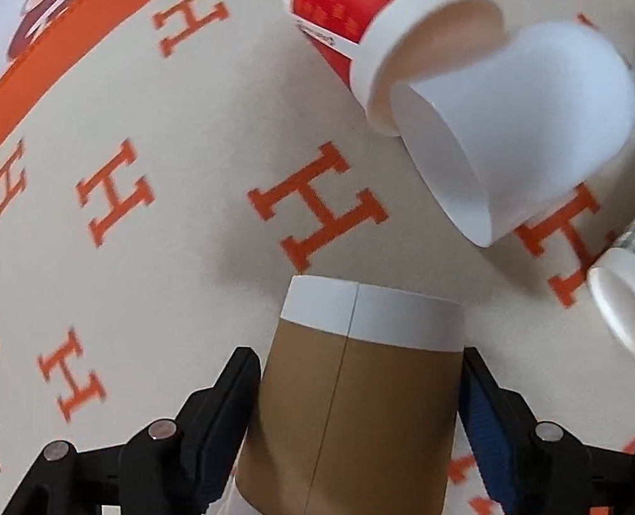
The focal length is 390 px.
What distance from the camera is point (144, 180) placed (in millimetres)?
182

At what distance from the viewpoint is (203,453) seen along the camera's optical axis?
76 millimetres

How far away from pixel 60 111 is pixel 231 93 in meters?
0.132

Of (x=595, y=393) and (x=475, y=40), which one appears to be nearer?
(x=475, y=40)

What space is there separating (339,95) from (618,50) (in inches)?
6.53

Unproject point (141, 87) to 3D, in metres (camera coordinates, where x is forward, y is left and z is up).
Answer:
(0.189, 0.103, 0.097)

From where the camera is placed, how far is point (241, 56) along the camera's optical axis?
0.179 metres

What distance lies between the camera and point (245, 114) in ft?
0.575

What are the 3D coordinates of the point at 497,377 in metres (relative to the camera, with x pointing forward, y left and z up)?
(0.145, -0.075, -0.051)

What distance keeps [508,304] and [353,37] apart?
0.121 m

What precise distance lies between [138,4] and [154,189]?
0.146 meters

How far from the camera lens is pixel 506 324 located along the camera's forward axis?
14.6 cm

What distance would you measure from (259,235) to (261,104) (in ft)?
0.210

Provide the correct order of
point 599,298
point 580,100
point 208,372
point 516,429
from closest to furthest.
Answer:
point 516,429, point 580,100, point 599,298, point 208,372

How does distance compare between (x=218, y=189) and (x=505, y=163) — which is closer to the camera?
(x=505, y=163)

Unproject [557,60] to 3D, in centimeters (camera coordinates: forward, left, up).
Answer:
(9.9, -7.9, 6.7)

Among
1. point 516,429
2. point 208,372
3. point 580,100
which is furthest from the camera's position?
point 208,372

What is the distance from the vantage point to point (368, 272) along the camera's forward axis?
0.159 meters

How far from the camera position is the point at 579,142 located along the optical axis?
0.345 feet

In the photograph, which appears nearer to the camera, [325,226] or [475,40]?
[475,40]

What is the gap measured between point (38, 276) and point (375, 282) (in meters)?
0.199

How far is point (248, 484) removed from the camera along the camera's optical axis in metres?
0.089

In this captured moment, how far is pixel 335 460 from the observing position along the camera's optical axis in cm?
8.1
